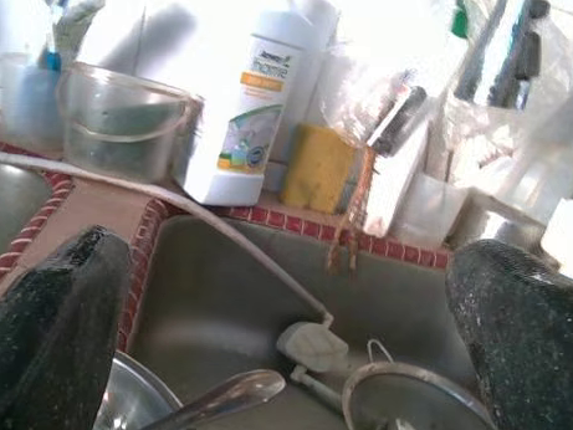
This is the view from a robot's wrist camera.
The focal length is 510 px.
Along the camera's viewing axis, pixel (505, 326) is 3.3 inches out.
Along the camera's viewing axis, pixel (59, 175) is 17.5 inches out.
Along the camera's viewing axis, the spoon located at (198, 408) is 7.0 inches out.
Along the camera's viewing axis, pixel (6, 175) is 17.6 inches out.
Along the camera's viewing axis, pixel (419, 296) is 22.5 inches out.
